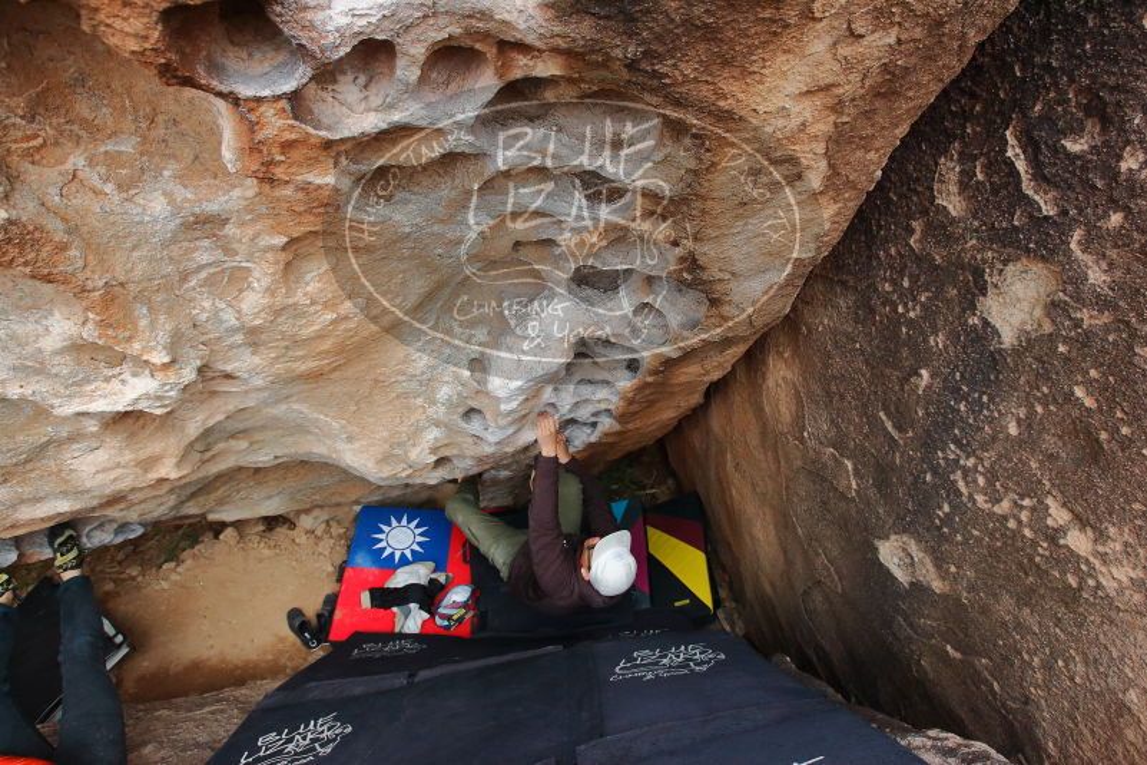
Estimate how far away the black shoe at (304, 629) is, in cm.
296.9
